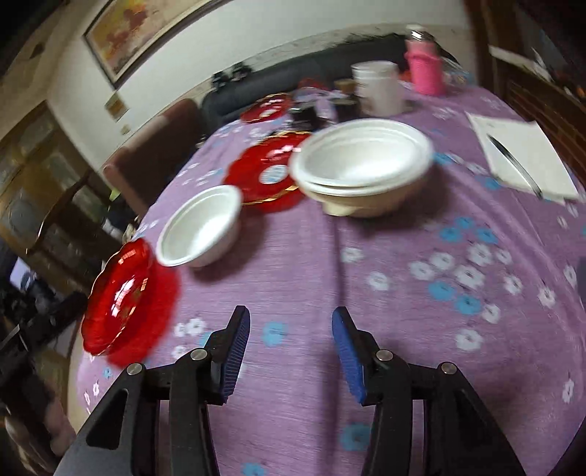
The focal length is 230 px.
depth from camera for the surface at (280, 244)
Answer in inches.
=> I'd estimate 9.7 in.
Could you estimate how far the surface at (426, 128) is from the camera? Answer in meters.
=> Approximately 0.281 m.
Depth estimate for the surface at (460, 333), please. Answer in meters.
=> Maybe 0.126 m.
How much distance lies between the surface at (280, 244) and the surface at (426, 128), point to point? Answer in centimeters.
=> ~31.1 cm
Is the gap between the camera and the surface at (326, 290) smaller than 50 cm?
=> yep
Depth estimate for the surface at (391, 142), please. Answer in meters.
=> 0.217 m from the camera.
